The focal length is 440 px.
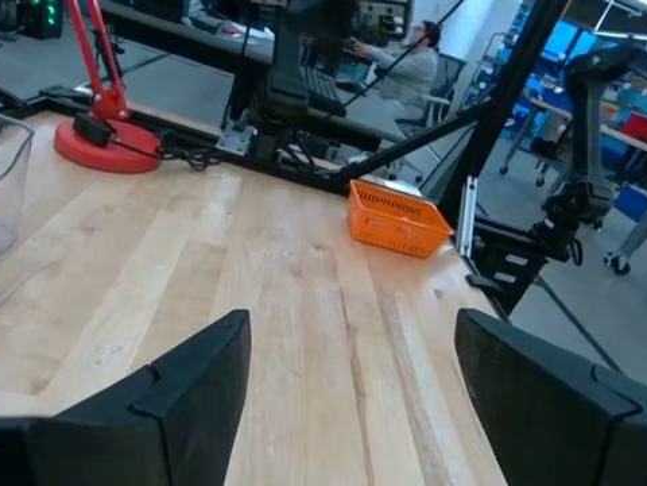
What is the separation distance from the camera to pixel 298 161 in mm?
809

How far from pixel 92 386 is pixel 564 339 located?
8.527ft

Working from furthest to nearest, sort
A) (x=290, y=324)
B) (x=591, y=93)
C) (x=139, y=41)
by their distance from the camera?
(x=139, y=41) > (x=591, y=93) > (x=290, y=324)

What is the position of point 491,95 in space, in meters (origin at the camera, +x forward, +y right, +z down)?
(0.740, 0.281, -0.248)

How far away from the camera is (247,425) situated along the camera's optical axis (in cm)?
32.0

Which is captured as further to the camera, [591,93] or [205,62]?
[205,62]

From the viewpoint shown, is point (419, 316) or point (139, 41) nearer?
point (419, 316)

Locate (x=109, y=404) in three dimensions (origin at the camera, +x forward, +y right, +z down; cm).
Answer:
(6.1, -3.0, 2.3)

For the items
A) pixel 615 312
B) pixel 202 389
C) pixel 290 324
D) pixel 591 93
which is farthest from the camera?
pixel 615 312

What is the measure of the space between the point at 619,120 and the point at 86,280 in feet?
14.35

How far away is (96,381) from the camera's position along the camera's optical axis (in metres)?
0.31

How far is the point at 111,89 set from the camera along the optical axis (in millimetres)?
602

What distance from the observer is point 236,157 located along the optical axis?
758 millimetres

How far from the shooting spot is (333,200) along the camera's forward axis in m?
0.77

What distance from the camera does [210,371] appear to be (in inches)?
3.01

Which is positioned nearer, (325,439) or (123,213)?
(325,439)

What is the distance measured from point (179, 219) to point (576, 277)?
11.110 feet

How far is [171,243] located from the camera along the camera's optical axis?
0.49 m

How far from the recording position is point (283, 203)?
0.69 meters

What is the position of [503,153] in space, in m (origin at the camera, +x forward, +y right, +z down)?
(4.937, 2.010, -1.003)

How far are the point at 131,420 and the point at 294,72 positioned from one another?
29.14 inches

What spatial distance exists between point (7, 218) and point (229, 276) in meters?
0.21

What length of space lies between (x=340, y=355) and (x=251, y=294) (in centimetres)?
11.4
